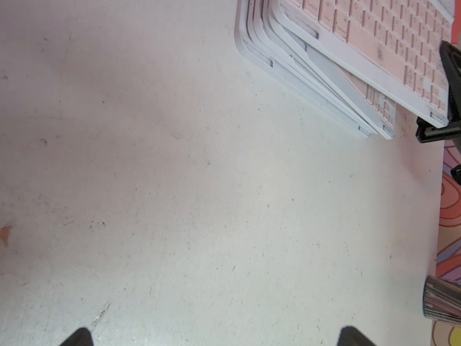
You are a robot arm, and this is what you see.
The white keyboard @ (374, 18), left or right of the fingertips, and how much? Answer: 141 mm right.
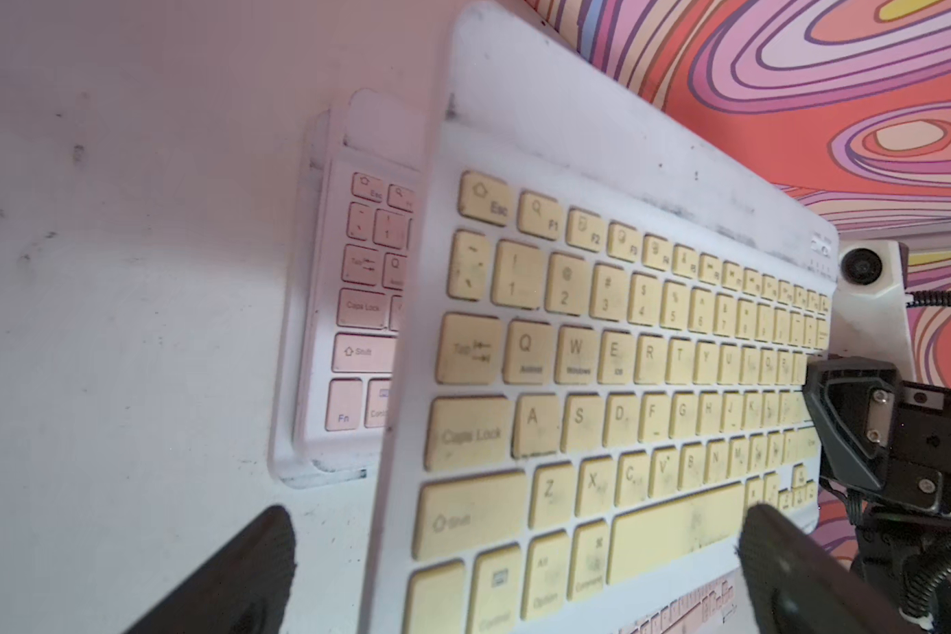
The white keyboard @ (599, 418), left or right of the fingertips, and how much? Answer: 24 mm right.
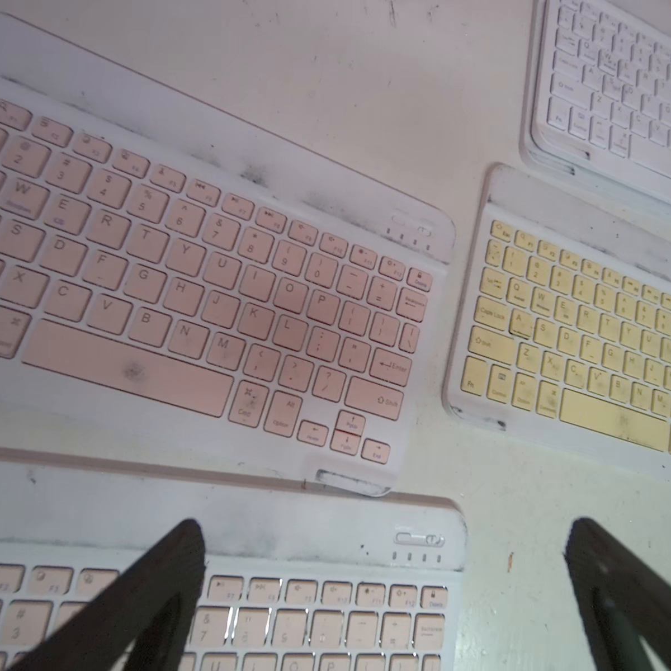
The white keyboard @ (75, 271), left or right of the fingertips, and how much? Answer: 136 mm left.
